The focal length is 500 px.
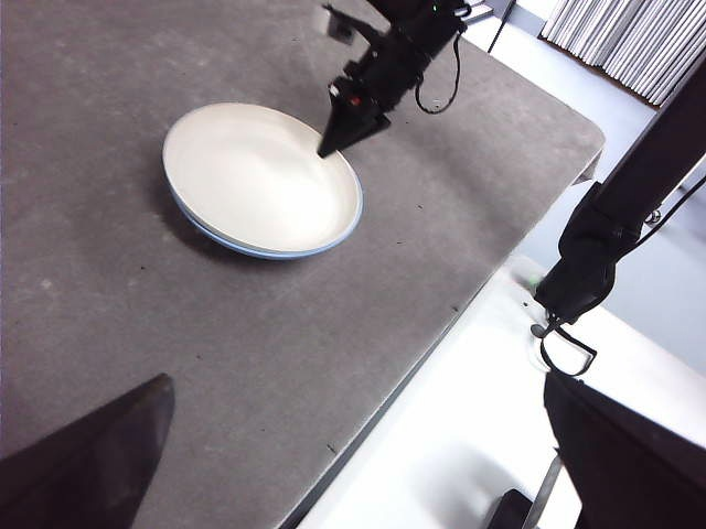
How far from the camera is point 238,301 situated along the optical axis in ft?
1.601

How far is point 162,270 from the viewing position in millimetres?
485

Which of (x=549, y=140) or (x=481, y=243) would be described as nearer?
(x=481, y=243)

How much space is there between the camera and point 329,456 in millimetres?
420

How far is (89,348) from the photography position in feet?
1.375

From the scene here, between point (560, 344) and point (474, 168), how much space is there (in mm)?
304

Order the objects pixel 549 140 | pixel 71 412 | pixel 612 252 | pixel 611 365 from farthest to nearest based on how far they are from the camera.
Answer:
pixel 549 140
pixel 611 365
pixel 612 252
pixel 71 412

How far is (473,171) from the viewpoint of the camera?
74.9cm

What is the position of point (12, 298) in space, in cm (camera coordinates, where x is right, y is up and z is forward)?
(-29.6, -2.8, 42.8)

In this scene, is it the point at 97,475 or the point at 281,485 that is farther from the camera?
the point at 281,485

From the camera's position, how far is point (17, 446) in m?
0.360

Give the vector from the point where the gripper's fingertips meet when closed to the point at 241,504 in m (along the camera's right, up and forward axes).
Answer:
(-0.091, -0.151, 0.256)

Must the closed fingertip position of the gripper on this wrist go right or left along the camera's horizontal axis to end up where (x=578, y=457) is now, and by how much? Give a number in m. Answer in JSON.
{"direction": "right", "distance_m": 0.044}

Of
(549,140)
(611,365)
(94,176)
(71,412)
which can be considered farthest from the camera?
(549,140)

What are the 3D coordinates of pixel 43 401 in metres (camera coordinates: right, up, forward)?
(-0.242, -0.104, 0.384)

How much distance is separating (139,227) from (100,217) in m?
0.037

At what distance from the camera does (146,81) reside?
662 mm

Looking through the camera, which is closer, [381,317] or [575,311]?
[381,317]

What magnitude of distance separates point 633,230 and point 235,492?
16.89 inches

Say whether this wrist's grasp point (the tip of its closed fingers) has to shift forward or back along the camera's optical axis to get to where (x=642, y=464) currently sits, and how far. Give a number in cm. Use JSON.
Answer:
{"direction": "back", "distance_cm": 3.9}

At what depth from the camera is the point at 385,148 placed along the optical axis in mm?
721

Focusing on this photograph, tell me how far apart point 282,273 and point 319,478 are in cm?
20.7

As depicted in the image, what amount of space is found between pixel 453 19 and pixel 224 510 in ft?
1.592

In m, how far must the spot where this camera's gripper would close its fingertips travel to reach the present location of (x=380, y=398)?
0.357

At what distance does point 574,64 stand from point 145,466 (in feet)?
11.748

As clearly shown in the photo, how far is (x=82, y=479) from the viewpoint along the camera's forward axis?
88 millimetres

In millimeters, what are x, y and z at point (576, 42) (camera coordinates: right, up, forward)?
(1336, 1387, 3130)
